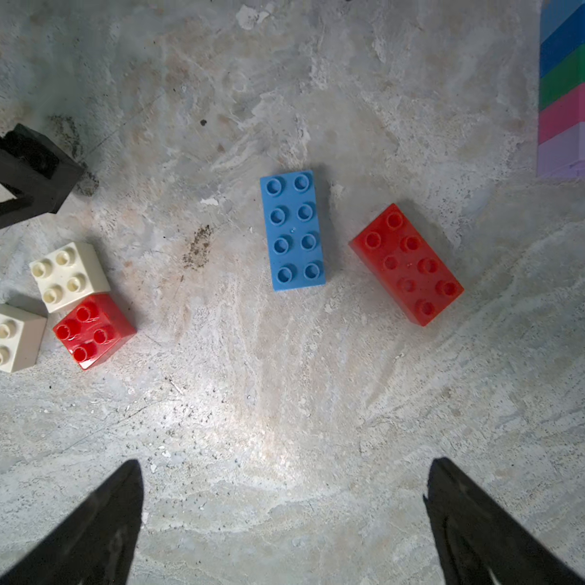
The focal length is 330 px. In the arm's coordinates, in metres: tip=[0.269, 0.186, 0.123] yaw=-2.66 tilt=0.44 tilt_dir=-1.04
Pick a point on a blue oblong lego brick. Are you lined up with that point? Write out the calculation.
Blue oblong lego brick: pixel (289, 191)
Going straight down, the gripper lands at: (286, 367)
Offset right in the picture ≈ 0.000 m
Offset up in the picture ≈ 0.100 m
Picture right, in the arm's axes = (cos(yaw), sin(yaw)) = (cos(-2.66), sin(-2.66)) = (-0.886, -0.463)
Picture up, in the arm's axes = (-sin(yaw), cos(yaw)) = (0.463, -0.886)
Move = offset right × picture right + offset up × picture up = 0.000 × (-0.886, -0.463) + 0.100 × (0.463, -0.886) = (0.046, -0.089) m
Target = tip + move = (0.269, 0.186) + (0.046, -0.089) = (0.315, 0.097) m
Distance to move = √(0.046² + (-0.089)²) = 0.100 m
Lined up (within 0.02 m)? 0.100 ≥ 0.02, so no
